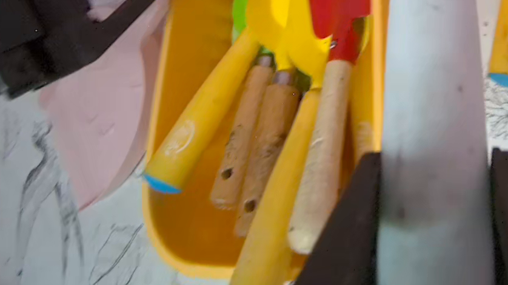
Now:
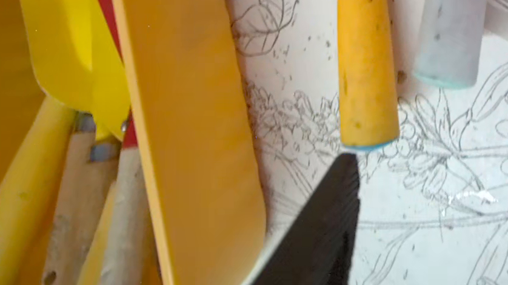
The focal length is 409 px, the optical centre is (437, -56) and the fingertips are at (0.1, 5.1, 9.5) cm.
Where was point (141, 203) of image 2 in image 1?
[344, 98]
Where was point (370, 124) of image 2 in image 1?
out of view
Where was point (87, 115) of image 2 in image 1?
[267, 54]
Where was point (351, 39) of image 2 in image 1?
out of view
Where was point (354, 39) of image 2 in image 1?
out of view
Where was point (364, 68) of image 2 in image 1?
out of view
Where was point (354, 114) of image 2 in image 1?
out of view
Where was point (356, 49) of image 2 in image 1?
out of view
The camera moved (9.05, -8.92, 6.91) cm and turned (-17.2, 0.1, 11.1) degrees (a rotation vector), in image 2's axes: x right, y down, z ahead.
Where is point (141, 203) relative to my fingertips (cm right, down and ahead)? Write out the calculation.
Match in image 1: (344, 98)
Lens distortion: small
With the camera's turn undone = (344, 98) rotated by (17.2, -0.1, -11.1) degrees = (367, -17)
Parallax in x = 367 - 141 = 226 px
Pixels from centre = 367 - 437 = -70 px
Depth = (focal length · move right - pixels from centre · move ahead) / parallax = (409 · 9.05 - (-70) · 6.91) / 226 = (3701.45 - (-483.7)) / 226 = 4185.15 / 226 = 18.5 cm
Right of the camera ≈ -13.4 cm
Down from the camera ≈ 11.0 cm
Offset = (right, down, depth) - fingertips = (-13.4, 11.0, 18.5) - (0.1, 5.1, 9.5) = (-13.5, 5.9, 9.0) cm
Between the fingers? no
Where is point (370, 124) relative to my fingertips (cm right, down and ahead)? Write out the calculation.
Match in image 1: out of view, so can't triangulate
Depth by eye ≈ 16.8 cm
Right of the camera ≈ -2.8 cm
Down from the camera ≈ 6.9 cm
Offset = (right, down, depth) - fingertips = (-2.8, 6.9, 16.8) - (0.1, 5.1, 9.5) = (-2.9, 1.8, 7.3) cm
Between the fingers? no
